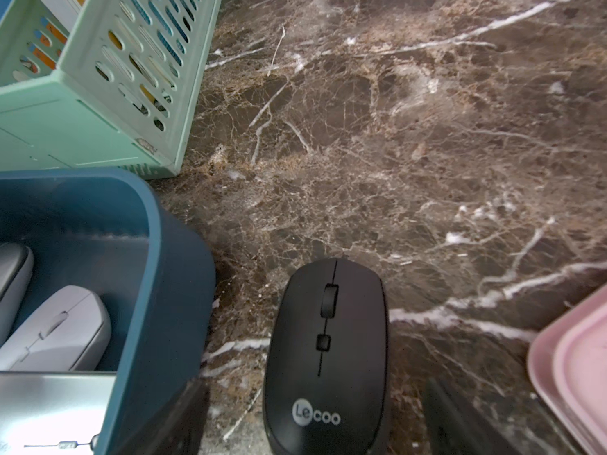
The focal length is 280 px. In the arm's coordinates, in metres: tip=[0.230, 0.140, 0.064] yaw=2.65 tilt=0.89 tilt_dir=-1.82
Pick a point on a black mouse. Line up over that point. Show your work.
Black mouse: pixel (326, 405)
Going straight down, the gripper lands at: (328, 389)
Gap right in the picture ≈ -0.001 m
Gap up in the picture ≈ -0.006 m
Picture right, in the arm's axes = (cos(yaw), sin(yaw)) = (cos(2.65), sin(2.65)) = (-0.882, 0.472)
Picture up, in the arm's axes = (-sin(yaw), cos(yaw)) = (-0.472, -0.882)
Move = gap right × picture right + gap up × picture up = -0.001 × (-0.882, 0.472) + (-0.006) × (-0.472, -0.882) = (0.004, 0.005) m
Target = tip + move = (0.230, 0.140) + (0.004, 0.005) = (0.234, 0.145) m
Length of the move = √(0.004² + 0.005²) = 0.006 m
Lined up to begin with (within 0.02 m)? 0.006 < 0.02, so yes
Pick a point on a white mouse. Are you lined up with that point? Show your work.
White mouse: pixel (61, 338)
Going straight down, the gripper lands at: (328, 389)
Gap right in the picture ≈ -0.166 m
Gap up in the picture ≈ 0.020 m
Picture right, in the arm's axes = (cos(yaw), sin(yaw)) = (cos(2.65), sin(2.65)) = (-0.882, 0.472)
Picture up, in the arm's axes = (-sin(yaw), cos(yaw)) = (-0.472, -0.882)
Move = gap right × picture right + gap up × picture up = -0.166 × (-0.882, 0.472) + 0.020 × (-0.472, -0.882) = (0.137, -0.096) m
Target = tip + move = (0.230, 0.140) + (0.137, -0.096) = (0.367, 0.044) m
Length of the move = √(0.137² + (-0.096)²) = 0.167 m
Lined up (within 0.02 m)? 0.167 ≥ 0.02, so no
